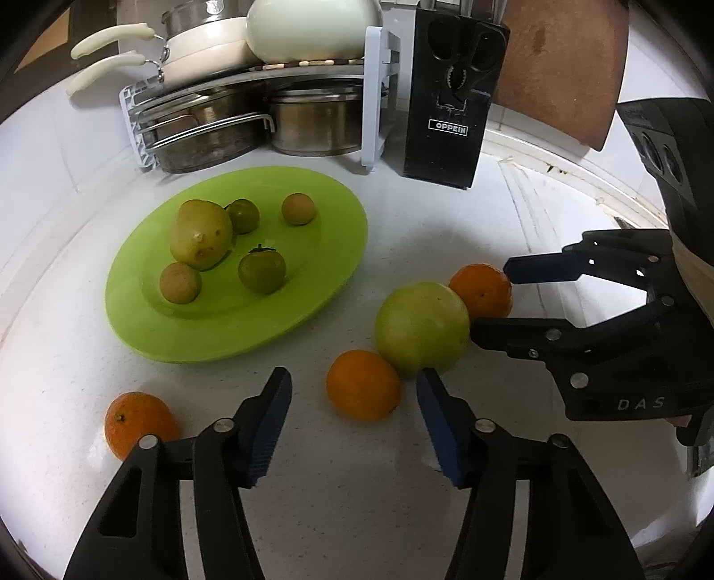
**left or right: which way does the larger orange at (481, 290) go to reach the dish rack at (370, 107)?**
left

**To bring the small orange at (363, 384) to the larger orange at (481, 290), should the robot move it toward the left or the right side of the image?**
right

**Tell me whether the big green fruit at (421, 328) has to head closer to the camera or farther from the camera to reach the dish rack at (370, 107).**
farther

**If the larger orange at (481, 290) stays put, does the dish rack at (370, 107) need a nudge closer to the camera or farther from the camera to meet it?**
closer

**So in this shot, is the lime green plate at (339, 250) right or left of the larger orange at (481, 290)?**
left

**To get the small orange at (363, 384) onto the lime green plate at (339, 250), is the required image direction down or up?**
up

